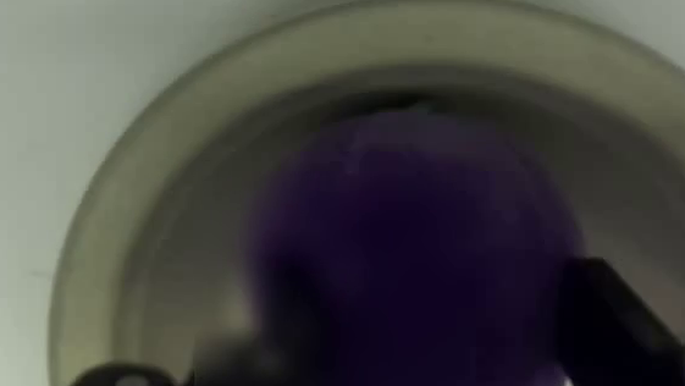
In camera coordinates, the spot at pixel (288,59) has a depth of 0.19 m.
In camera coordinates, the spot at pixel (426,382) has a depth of 0.16 m.
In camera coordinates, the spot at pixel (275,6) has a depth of 0.21 m.
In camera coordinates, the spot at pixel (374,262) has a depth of 0.16 m.
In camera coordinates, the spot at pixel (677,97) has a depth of 0.19 m.
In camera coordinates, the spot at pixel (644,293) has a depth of 0.21 m.
